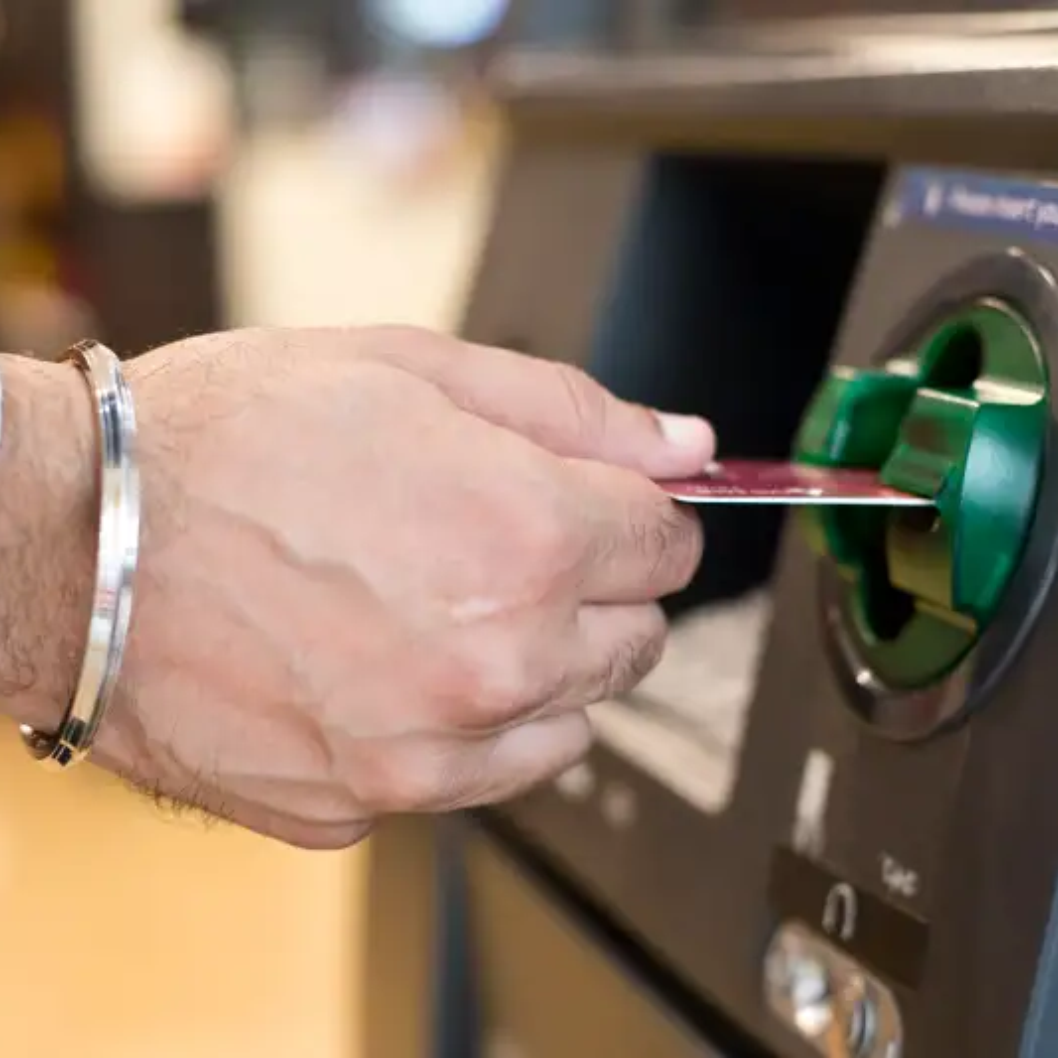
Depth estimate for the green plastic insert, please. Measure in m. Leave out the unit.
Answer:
0.399
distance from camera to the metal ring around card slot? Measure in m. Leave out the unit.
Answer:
0.397
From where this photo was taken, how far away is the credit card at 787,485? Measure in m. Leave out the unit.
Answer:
0.413
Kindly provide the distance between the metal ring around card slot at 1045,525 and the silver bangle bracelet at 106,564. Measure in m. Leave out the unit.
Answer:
0.156
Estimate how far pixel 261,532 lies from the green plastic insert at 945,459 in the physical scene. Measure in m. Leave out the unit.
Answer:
0.116
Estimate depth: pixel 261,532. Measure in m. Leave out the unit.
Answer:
0.419
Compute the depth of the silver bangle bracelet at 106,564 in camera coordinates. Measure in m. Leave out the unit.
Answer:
0.413
